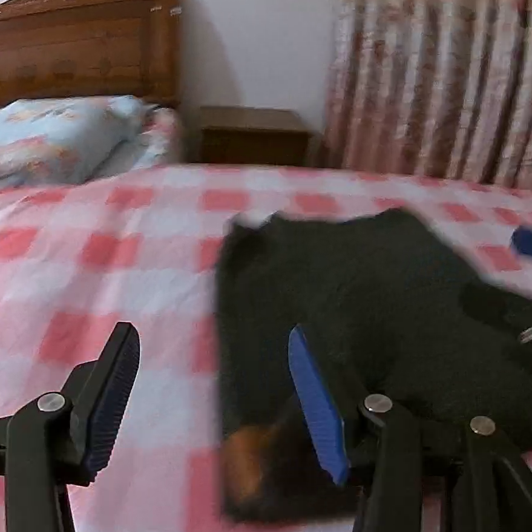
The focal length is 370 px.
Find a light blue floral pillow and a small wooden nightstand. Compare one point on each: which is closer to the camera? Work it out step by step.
Light blue floral pillow: at (50, 140), depth ≈ 84.4 cm
Small wooden nightstand: at (235, 135), depth ≈ 148.8 cm
Compare the depths: 84.4 < 148.8
Answer: light blue floral pillow
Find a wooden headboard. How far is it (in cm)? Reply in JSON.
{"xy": [107, 42], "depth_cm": 149.6}
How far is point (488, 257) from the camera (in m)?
0.354
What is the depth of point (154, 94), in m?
1.615
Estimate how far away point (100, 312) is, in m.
0.280
